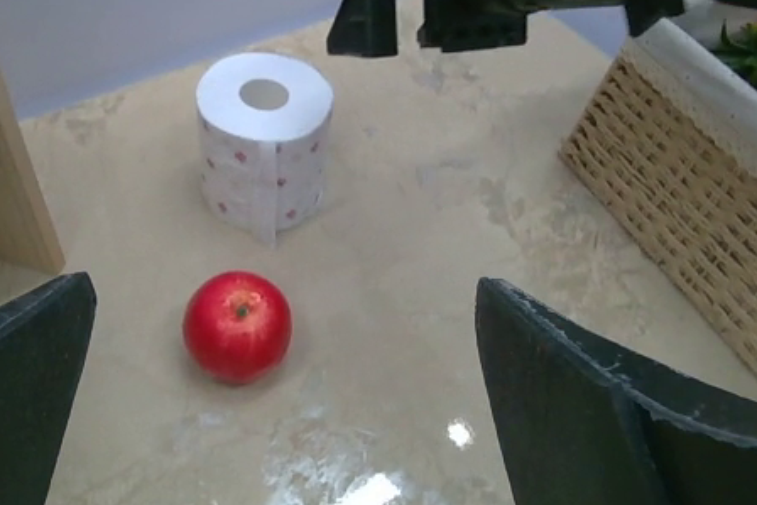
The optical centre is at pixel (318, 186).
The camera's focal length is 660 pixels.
Query: Express the location of the bare white roll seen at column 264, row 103 relative to the camera as a 3D vector in cm, with the axes being x right, y down, z forward.
Result: -4.3, -6.6, 53.1
Query: how far is the red apple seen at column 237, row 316 from the camera along each axis (x right, y down, z forward)? give three numbers in cm.
Result: -5.4, 8.8, 44.4
